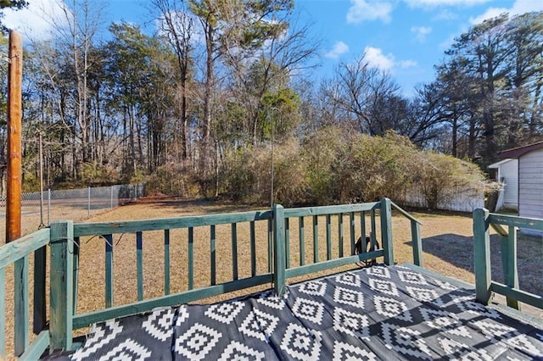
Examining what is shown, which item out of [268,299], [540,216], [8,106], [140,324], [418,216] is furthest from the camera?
[418,216]

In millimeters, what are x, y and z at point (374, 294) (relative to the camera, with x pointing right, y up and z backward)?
(994, -1100, -2305)

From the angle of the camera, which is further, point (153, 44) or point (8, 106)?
point (153, 44)

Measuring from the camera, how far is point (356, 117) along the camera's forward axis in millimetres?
16156

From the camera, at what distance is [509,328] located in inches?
69.9

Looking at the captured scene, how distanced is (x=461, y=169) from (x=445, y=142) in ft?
33.3

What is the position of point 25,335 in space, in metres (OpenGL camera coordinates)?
(-1.40, -0.88, -1.36)

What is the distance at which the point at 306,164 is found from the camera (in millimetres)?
9508

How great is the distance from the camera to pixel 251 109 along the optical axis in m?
14.8

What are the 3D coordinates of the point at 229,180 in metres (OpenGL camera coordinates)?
(-2.08, -0.02, -11.82)

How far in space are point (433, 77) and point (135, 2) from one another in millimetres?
18524

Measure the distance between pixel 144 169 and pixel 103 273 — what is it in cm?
1505

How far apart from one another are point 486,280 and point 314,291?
1513 millimetres

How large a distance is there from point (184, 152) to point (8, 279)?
11216mm

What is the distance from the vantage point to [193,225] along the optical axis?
6.61 ft

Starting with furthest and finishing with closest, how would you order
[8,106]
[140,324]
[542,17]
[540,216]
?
[542,17]
[540,216]
[8,106]
[140,324]

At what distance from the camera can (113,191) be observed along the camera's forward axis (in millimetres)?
9938

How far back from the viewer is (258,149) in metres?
10.8

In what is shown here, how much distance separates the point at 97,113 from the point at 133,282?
18070 mm

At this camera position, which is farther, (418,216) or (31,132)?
(31,132)

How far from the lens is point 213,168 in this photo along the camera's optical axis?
13.1 meters

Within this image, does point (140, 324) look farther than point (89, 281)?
No

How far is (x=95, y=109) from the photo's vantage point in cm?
1650
